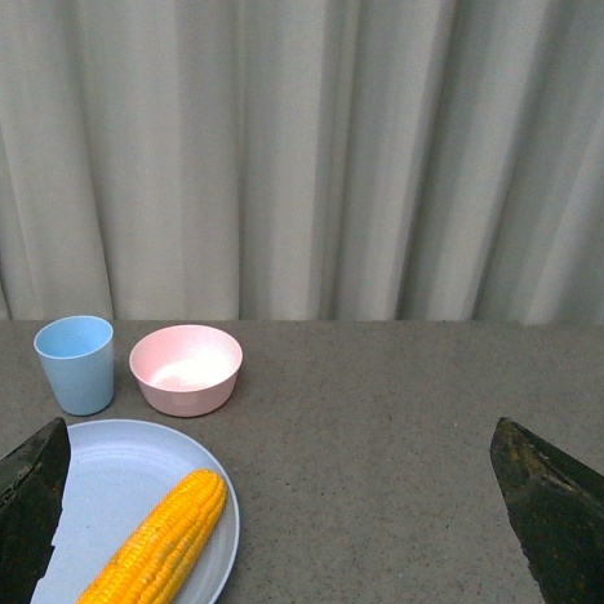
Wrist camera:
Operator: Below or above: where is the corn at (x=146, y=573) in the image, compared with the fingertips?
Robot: Below.
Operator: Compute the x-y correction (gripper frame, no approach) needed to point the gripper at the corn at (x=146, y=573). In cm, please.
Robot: 6.2 cm left, 24.2 cm down.
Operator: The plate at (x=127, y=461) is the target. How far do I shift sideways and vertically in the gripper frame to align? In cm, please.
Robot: 10.3 cm left, 28.4 cm down.
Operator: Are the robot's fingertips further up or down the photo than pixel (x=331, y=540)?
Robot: Up.
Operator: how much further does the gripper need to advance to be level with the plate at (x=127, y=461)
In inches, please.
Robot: 10.5 in.
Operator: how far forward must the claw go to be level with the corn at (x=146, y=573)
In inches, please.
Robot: 5.0 in.
